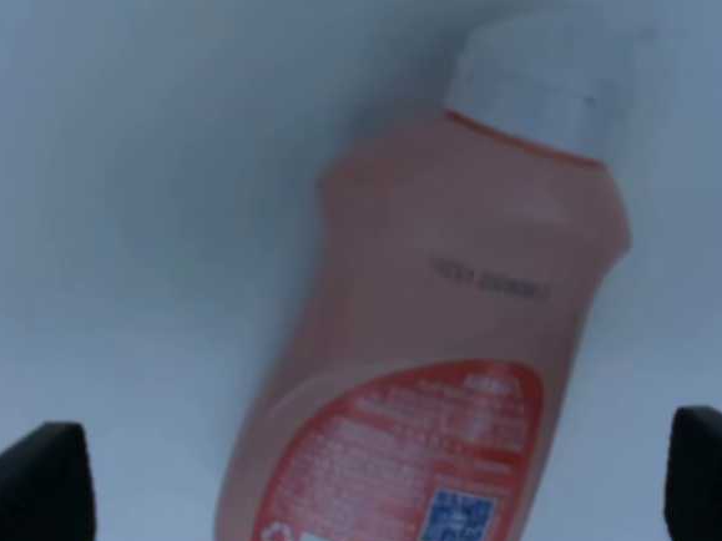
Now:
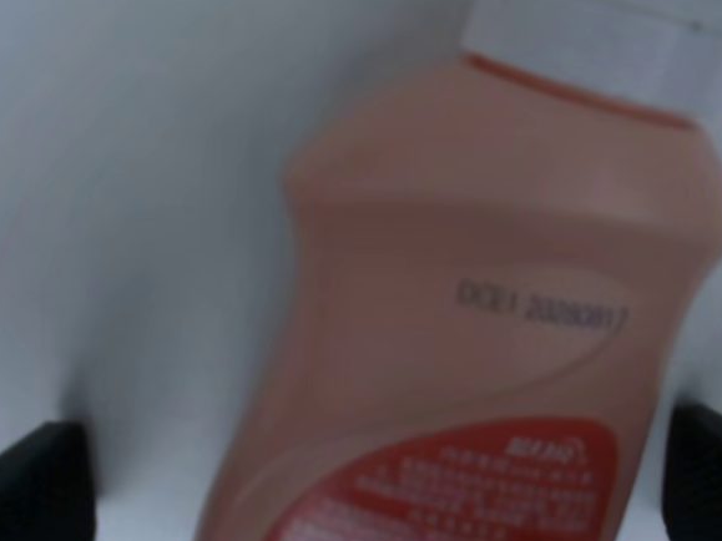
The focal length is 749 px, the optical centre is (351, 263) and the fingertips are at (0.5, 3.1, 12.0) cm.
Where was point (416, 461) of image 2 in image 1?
[400, 388]
